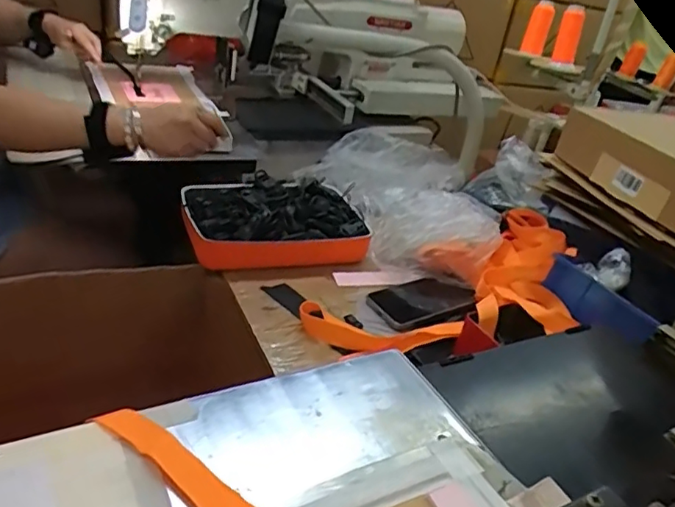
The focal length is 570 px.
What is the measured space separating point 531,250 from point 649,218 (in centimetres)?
16.2

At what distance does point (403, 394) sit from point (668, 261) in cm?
44.4

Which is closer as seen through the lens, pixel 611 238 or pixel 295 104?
pixel 611 238

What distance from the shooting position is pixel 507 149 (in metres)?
1.03

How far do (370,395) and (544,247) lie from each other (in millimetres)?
472

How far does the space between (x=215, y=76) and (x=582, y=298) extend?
0.98 metres

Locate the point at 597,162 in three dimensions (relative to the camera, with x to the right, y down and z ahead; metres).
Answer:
(0.389, -0.136, 0.857)

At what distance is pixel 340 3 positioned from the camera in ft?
4.37

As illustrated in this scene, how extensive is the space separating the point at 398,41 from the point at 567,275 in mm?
472

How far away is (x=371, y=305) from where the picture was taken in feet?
2.52

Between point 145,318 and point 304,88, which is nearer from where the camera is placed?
point 145,318

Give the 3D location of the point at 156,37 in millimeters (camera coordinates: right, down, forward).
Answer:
(-377, -448, 1176)

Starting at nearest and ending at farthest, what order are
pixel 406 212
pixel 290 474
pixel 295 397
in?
1. pixel 290 474
2. pixel 295 397
3. pixel 406 212

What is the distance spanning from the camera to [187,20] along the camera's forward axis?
1.26m

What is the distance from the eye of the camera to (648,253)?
750 millimetres

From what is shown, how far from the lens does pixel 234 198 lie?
0.86m

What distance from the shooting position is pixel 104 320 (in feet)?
2.44

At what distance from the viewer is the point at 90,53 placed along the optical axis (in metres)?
1.10

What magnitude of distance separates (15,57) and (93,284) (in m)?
0.66

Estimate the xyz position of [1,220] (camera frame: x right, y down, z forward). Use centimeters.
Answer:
(-60.2, -5.9, 101.3)

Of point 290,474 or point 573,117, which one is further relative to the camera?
point 573,117

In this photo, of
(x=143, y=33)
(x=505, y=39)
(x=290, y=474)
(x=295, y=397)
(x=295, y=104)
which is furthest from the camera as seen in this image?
(x=505, y=39)

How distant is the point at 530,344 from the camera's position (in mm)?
614
